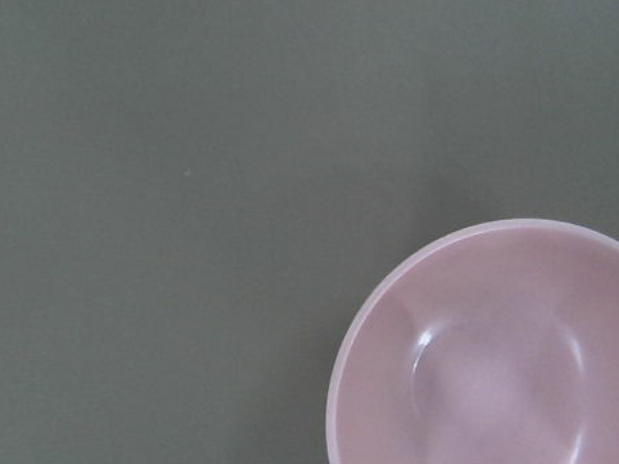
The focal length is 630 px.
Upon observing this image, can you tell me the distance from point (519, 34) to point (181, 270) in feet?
0.554

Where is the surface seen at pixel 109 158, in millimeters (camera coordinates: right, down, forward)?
(-79, -29, 251)

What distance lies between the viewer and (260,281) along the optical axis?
25.2 cm

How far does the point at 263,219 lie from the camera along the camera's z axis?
253 millimetres

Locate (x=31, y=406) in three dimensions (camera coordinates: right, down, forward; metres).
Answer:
(-0.110, 0.069, 0.246)

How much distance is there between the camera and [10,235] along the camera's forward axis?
0.813 ft

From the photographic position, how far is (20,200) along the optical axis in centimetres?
24.8

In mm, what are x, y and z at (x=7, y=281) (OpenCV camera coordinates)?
(-119, 19, 247)

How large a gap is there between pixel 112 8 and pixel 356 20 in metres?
0.098

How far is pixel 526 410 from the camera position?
247 mm

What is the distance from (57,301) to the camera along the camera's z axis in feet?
0.814

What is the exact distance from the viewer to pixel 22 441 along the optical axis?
24.6 centimetres

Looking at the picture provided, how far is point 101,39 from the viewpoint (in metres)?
0.252

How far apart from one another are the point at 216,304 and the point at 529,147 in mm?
143

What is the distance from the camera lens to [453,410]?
0.246 m

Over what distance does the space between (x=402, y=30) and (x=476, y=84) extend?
0.123ft

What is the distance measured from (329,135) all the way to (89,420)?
149 mm

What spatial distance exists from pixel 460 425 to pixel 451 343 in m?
0.032
